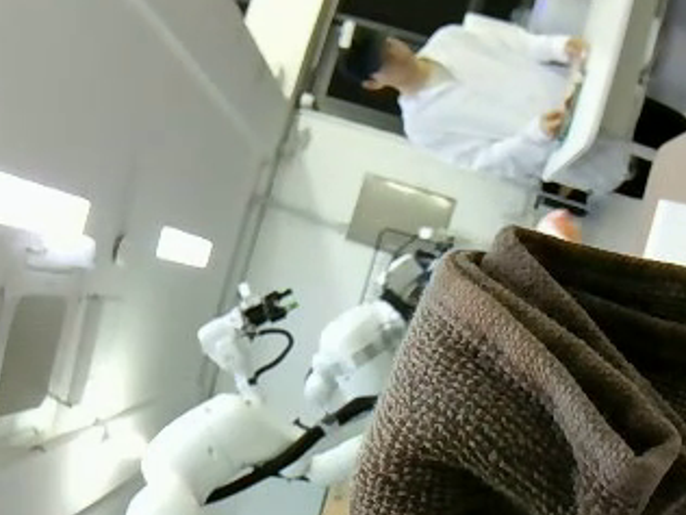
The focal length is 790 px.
estimated depth of the point at (40,355): 318 cm
camera distance difference the point at (365,114) vs the point at (64,5): 351 cm
the point at (159,90) camera range: 376 cm
the point at (185,94) distance to camera: 406 cm
depth reading for the point at (150,268): 422 cm
estimated depth of the point at (57,450): 352 cm
